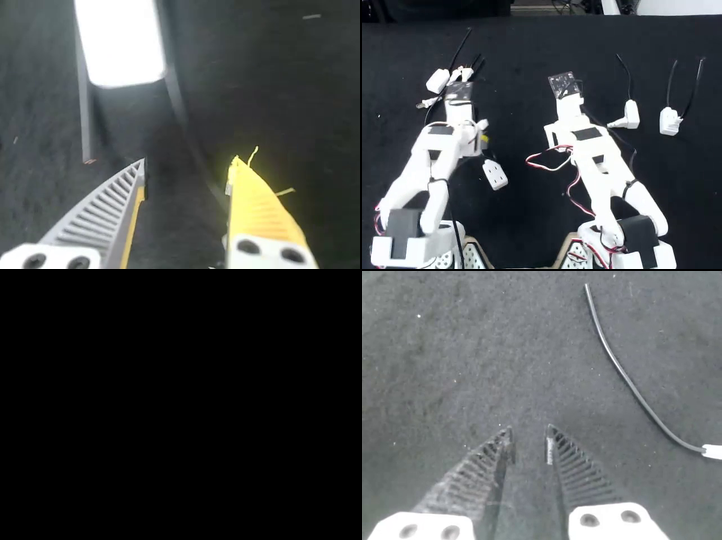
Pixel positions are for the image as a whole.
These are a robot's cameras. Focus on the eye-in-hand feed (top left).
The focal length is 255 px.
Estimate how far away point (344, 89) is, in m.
0.141
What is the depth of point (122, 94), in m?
0.133
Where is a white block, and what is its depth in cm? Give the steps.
Location: (121, 42)
Endpoints: (82, 45), (160, 35)
Apparent size = √((160 − 82)² + (45 − 35)²) = 79 px
True size ≈ 3.8 cm
Depth = focal length × true size ÷ apparent size = 255 × 3.8 ÷ 79 = 12.3 cm
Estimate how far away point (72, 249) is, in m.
0.072
